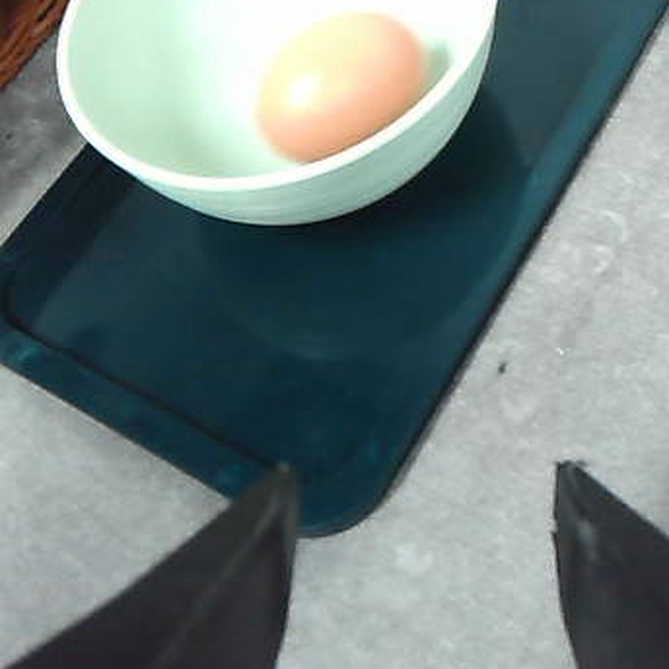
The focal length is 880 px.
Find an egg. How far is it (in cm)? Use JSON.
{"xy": [341, 84], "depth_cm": 26.2}
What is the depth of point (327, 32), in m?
0.276
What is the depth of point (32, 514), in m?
0.264
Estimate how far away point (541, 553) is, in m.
0.234
